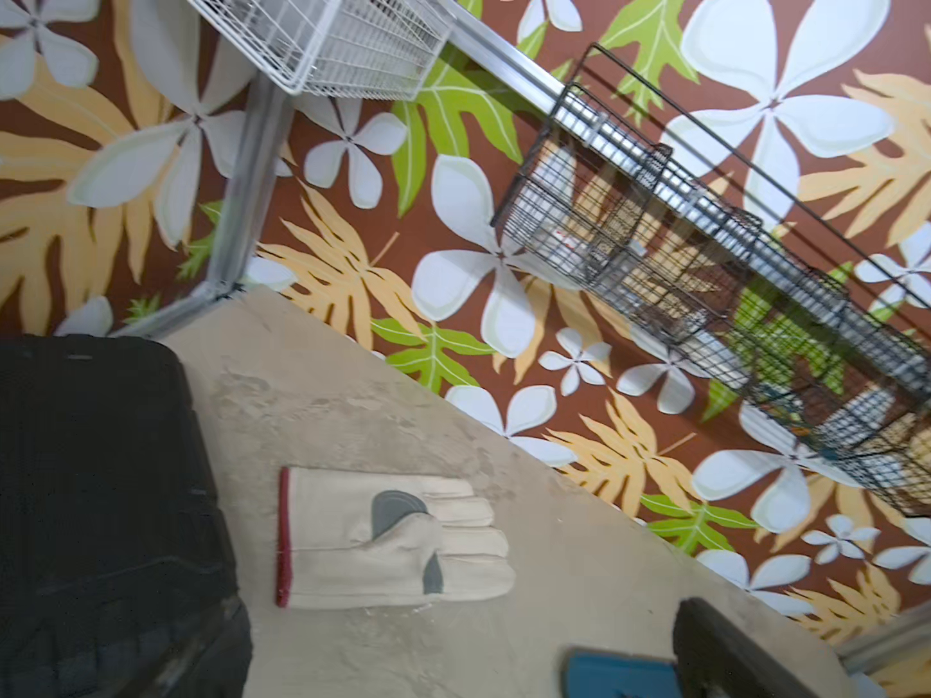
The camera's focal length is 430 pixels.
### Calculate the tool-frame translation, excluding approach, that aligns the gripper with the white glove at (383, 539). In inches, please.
left: 3.1 in / down: 9.0 in

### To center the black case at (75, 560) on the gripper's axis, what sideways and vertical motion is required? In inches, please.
left: 8.6 in / down: 4.2 in

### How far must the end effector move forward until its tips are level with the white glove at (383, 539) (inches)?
9.7 in

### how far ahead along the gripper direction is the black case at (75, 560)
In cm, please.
11.2 cm

